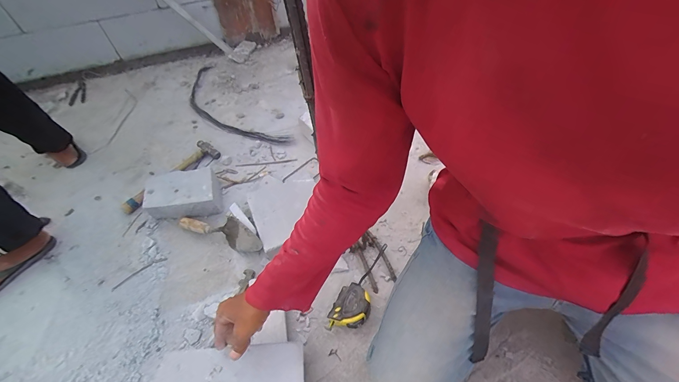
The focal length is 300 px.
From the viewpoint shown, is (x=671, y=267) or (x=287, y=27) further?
(x=287, y=27)

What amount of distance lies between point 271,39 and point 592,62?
1.763m

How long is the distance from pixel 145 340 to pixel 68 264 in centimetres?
35.8

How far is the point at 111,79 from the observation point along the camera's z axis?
149.8 centimetres

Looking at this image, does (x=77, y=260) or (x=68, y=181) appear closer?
(x=77, y=260)

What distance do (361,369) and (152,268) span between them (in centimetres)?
58.7

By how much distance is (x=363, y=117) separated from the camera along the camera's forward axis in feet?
1.054

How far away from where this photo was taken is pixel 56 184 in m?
0.996

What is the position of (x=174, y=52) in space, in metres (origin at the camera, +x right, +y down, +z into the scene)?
(-0.878, -0.736, 1.576)

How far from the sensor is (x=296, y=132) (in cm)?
107.4

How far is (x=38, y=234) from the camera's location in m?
0.814

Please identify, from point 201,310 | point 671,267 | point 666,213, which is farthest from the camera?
point 201,310

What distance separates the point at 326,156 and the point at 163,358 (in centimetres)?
60.7

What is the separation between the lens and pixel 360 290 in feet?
2.202

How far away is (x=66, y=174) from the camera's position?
3.372ft

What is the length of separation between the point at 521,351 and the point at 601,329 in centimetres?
25.1

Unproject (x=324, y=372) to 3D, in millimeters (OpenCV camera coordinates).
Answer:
(-30, 375, 612)

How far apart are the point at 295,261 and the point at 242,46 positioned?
4.902 feet

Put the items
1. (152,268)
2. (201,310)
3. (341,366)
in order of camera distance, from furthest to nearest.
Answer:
(152,268)
(201,310)
(341,366)

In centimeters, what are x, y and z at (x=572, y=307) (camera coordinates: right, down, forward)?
(34.9, 17.5, 44.5)

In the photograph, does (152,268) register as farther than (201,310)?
Yes

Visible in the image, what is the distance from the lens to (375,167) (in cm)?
36.4

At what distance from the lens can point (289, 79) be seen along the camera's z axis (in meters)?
1.382
